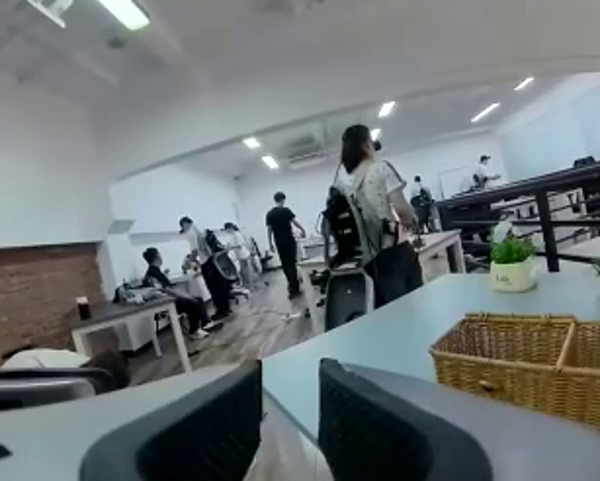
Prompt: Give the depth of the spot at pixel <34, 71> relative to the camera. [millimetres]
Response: 1982 millimetres

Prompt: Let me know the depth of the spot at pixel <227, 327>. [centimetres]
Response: 371.5 centimetres

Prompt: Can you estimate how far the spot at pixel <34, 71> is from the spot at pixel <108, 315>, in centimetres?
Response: 246.0 centimetres

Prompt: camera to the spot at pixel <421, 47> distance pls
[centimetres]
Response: 257.7 centimetres

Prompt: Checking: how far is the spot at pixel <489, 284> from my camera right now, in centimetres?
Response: 81.1 centimetres

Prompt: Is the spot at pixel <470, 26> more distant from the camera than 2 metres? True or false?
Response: true

